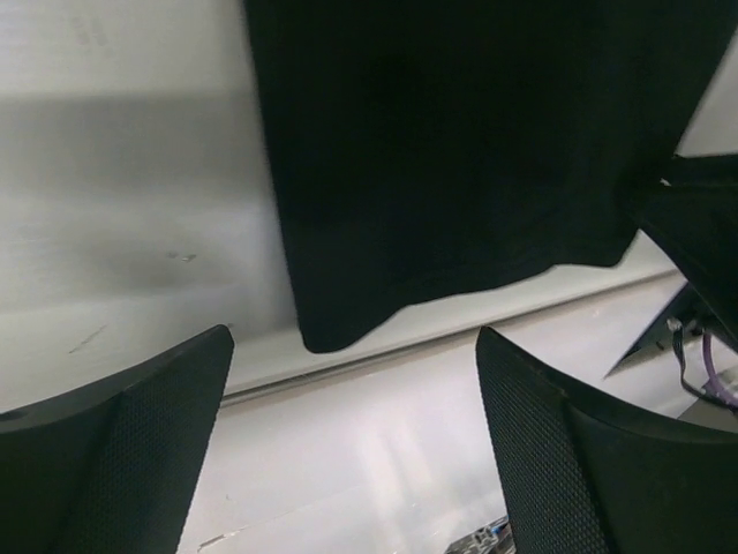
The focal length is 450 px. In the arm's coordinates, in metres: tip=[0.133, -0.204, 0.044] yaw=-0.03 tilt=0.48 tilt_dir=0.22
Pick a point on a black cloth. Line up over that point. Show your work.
Black cloth: pixel (457, 144)
Spot straight below the gripper: (316, 274)
Error right in the picture ≈ 0.056 m
Error up in the picture ≈ 0.041 m
Picture right, in the arm's axes = (cos(yaw), sin(yaw)) = (cos(-0.03), sin(-0.03)) = (1.000, -0.030)
Picture up, in the arm's axes = (-sin(yaw), cos(yaw)) = (0.030, 1.000)
Move = error right × picture right + error up × picture up = 0.056 × (1.000, -0.030) + 0.041 × (0.030, 1.000) = (0.057, 0.039) m
Goal = tip + move = (0.133, -0.204) + (0.057, 0.039) = (0.190, -0.165) m
Length of the move = √(0.057² + 0.039²) = 0.069 m
Lined up before the move (within 0.02 m)? 0.069 ≥ 0.02, so no
